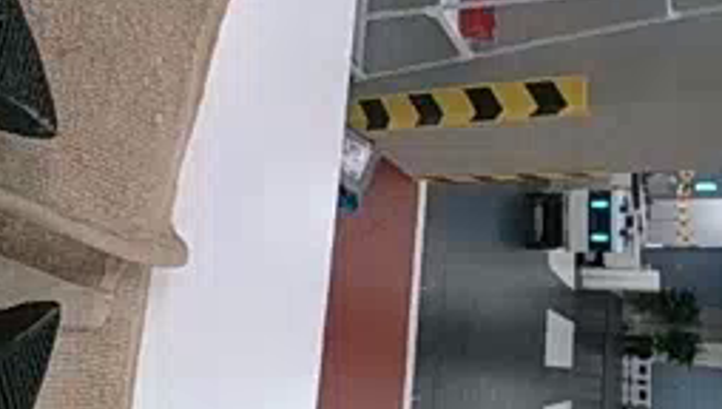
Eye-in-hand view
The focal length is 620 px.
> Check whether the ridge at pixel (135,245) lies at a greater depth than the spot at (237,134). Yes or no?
No.
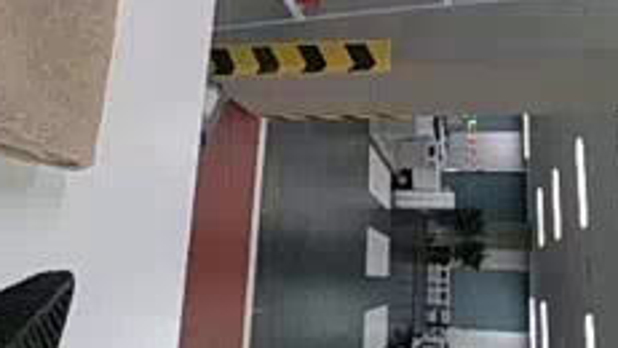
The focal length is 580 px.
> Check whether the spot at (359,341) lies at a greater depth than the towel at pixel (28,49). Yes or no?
Yes.
